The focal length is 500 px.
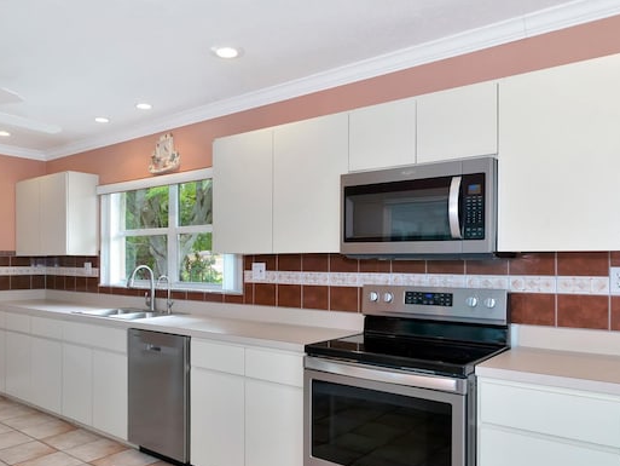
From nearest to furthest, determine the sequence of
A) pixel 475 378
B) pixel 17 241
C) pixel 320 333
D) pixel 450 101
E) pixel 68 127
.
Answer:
pixel 475 378 → pixel 450 101 → pixel 320 333 → pixel 68 127 → pixel 17 241

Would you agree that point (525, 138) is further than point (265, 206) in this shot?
No

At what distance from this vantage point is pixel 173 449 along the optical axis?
2955 mm

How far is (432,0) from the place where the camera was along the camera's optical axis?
7.11 ft

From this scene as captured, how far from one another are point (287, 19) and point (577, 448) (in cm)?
206

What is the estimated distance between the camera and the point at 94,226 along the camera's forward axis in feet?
14.8

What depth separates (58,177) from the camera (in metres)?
4.39

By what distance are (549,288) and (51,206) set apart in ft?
13.5

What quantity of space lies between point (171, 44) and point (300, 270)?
1.50 metres

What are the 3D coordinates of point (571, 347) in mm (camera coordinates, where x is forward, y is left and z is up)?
(2231, -1129, -499)

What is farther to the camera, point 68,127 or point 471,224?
point 68,127

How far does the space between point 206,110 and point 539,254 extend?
243cm

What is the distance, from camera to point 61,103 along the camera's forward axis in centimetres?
346

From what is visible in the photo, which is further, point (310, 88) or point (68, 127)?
point (68, 127)

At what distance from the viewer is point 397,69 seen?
2761mm

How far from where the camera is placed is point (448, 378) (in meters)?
1.92

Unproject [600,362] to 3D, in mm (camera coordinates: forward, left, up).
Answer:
(2010, -1127, -504)

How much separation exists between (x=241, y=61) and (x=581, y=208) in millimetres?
1845

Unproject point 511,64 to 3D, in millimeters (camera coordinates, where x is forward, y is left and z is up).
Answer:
(2421, -949, 793)

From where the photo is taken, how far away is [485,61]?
2499 mm

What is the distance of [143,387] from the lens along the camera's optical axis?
3.12 m

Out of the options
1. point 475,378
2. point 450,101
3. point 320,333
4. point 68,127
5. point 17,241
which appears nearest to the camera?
point 475,378

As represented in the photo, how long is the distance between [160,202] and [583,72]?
3144 millimetres
